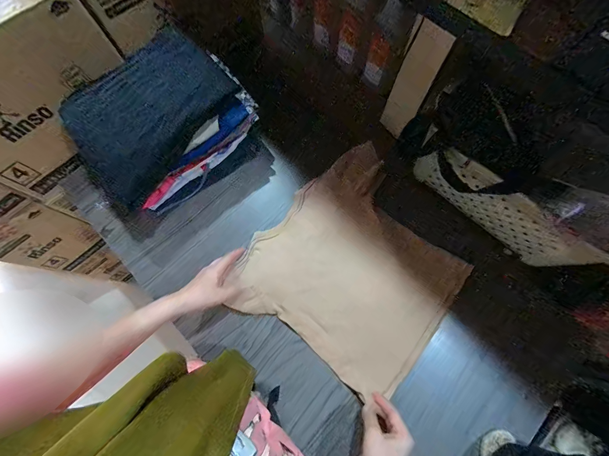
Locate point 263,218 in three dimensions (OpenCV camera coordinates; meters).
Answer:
(-0.096, -0.023, 0.664)

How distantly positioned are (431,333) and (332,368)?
214 millimetres

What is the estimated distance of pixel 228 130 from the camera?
58.8 cm

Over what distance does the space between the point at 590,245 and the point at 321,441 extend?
0.758 m

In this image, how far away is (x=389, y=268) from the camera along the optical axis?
0.596m

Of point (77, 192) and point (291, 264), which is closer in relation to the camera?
point (291, 264)

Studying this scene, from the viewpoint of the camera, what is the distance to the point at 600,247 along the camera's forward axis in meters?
0.651

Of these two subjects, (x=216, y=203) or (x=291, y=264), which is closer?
(x=291, y=264)

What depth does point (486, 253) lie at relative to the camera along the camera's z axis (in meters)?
0.864

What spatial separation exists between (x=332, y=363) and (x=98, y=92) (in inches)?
30.20

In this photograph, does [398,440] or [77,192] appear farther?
[77,192]

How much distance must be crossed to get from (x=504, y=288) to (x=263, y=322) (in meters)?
0.737

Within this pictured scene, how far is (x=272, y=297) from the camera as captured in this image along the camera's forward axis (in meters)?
0.580

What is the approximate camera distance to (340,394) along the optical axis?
0.535 meters

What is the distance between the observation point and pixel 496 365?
56.4 cm

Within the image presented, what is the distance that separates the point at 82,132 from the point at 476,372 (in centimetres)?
102.7

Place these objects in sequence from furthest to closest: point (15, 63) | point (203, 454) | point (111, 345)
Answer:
point (15, 63)
point (111, 345)
point (203, 454)

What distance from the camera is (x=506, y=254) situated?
2.733 ft

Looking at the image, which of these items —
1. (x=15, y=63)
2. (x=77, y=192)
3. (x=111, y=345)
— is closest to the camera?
(x=111, y=345)

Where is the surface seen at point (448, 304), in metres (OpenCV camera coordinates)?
(0.303, 0.160, 0.586)

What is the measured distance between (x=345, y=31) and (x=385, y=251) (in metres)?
0.652

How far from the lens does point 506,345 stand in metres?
0.812

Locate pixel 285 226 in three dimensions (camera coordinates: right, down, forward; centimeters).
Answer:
(-4.3, -0.2, 63.5)
